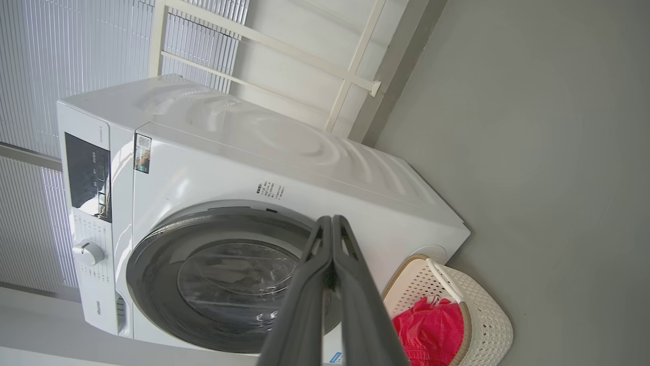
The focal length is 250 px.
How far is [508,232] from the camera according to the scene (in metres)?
0.47

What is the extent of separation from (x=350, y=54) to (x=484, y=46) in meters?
0.57

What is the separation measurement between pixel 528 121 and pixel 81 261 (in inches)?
36.73

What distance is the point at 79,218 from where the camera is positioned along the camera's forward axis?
45.0 centimetres

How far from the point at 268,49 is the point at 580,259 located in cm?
112.9

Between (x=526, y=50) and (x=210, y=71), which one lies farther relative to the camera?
(x=210, y=71)

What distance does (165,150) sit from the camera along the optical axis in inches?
15.14

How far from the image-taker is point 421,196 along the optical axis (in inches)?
22.63

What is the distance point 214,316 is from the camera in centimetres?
58.4

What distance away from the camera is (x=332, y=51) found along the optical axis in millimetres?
1087

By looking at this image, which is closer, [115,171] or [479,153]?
[115,171]

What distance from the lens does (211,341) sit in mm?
585

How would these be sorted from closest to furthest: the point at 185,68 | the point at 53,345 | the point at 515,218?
the point at 515,218 < the point at 185,68 < the point at 53,345

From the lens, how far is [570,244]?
0.36m

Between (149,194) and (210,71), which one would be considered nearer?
(149,194)

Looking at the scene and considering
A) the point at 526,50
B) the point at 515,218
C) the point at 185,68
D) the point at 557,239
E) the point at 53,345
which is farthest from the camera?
the point at 53,345

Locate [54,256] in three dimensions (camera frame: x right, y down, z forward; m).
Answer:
(-1.483, 0.417, 1.317)

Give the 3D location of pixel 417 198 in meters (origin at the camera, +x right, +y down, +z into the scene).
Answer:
(0.213, 0.038, 0.560)

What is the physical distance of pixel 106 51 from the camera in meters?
0.96

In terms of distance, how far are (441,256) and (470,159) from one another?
0.25m

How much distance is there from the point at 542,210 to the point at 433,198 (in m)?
0.21

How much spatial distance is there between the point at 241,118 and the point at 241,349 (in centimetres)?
54.7

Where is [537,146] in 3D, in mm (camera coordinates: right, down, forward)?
(404, -66, 456)
